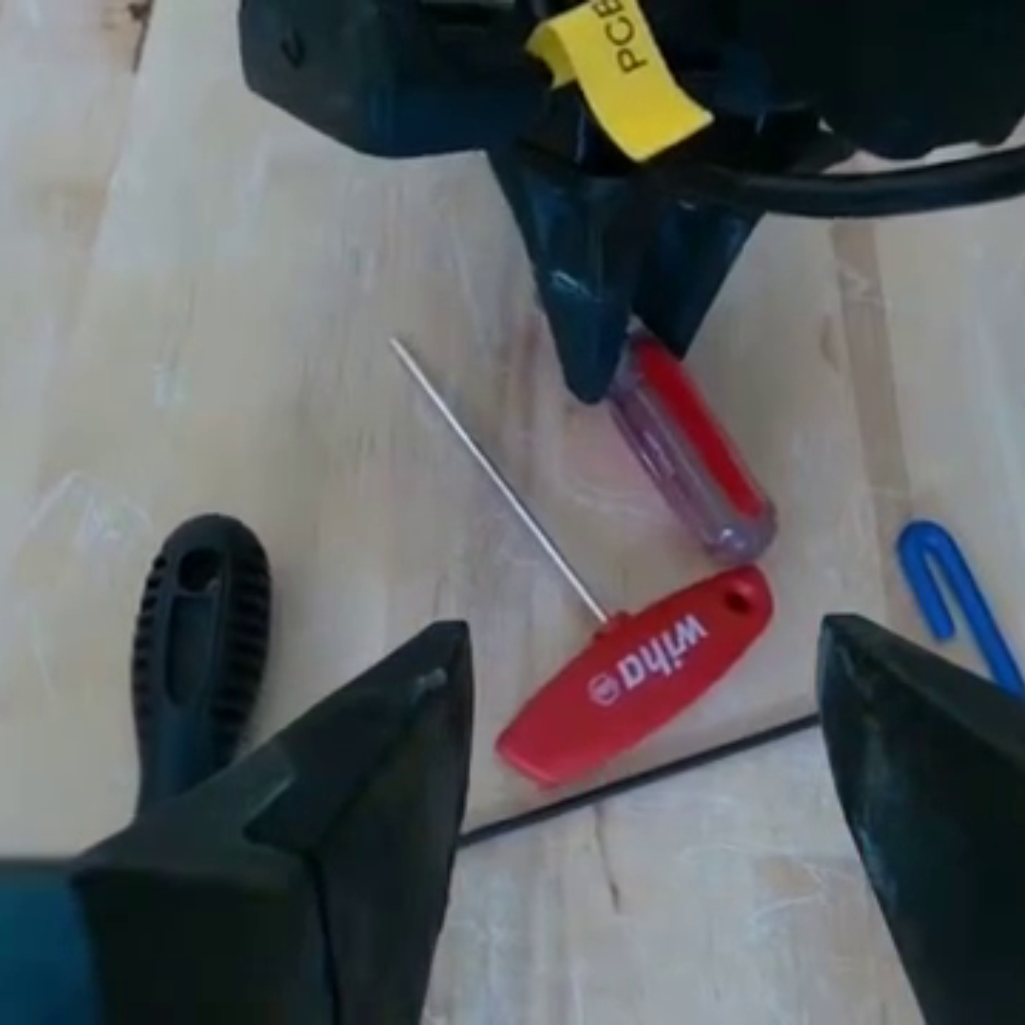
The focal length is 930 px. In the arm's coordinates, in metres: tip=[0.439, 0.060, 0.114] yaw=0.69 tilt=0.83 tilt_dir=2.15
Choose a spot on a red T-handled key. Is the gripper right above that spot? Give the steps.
Red T-handled key: pixel (633, 676)
Where the gripper would land: (540, 810)
Error right in the picture ≈ 0.019 m
Error up in the picture ≈ 0.028 m
Picture right, in the arm's axes = (cos(yaw), sin(yaw)) = (cos(0.69), sin(0.69)) = (0.771, 0.637)
Picture up, in the arm's axes = (-sin(yaw), cos(yaw)) = (-0.637, 0.771)
Move = error right * picture right + error up * picture up = 0.019 * (0.771, 0.637) + 0.028 * (-0.637, 0.771) = (-0.003, 0.034) m
New position = tip + move = (0.439, 0.060) + (-0.003, 0.034) = (0.436, 0.094) m
Distance to move = sqrt((-0.003)^2 + 0.034^2) = 0.034 m
Lined up (within 0.02 m)? 0.034 >= 0.02, so no
